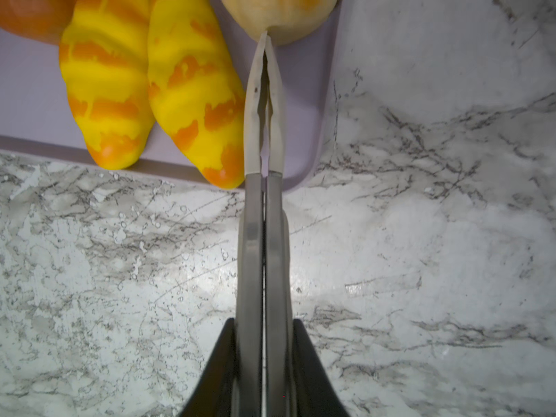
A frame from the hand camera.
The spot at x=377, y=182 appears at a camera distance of 0.177m.
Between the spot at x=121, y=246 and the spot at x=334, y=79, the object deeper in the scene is the spot at x=121, y=246.
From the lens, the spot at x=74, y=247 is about 0.213m away.
